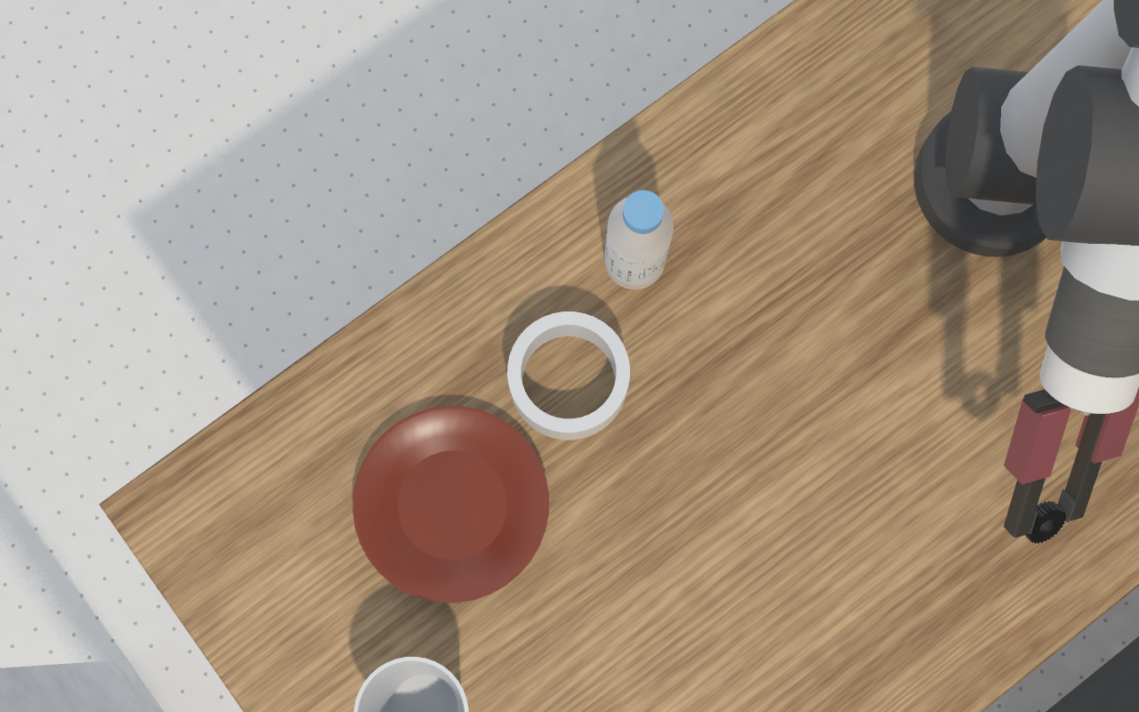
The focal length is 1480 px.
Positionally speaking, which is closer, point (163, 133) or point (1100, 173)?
point (1100, 173)

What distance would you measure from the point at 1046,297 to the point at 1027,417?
0.324 m

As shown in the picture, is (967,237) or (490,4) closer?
(967,237)

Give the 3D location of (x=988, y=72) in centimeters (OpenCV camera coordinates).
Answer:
(31.7, -21.4, 112.2)

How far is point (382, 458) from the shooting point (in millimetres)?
1199

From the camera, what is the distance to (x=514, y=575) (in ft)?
3.866

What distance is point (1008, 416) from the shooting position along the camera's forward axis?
1.221 m

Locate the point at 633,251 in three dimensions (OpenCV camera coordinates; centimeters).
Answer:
(4.8, -8.0, 113.0)

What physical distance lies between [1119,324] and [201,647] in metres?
0.738

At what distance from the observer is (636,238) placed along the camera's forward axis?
3.661 feet

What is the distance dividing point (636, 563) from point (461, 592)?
14.3 cm

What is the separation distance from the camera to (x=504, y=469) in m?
1.206

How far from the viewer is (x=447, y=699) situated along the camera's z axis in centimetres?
117.6

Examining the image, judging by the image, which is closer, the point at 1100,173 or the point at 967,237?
the point at 1100,173

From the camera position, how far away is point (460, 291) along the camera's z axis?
1.240m

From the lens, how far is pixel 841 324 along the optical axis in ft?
4.052

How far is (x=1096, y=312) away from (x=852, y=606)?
0.396m
